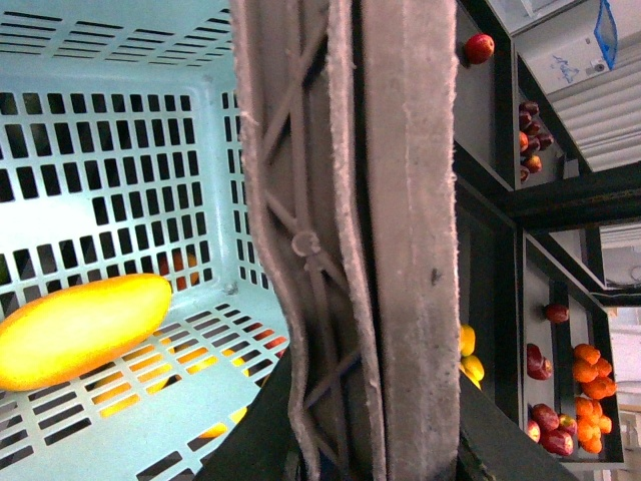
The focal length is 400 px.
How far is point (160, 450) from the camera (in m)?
0.229
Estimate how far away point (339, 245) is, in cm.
7.3
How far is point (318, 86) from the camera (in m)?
0.071
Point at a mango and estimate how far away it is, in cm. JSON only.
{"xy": [80, 329], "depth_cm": 25.9}
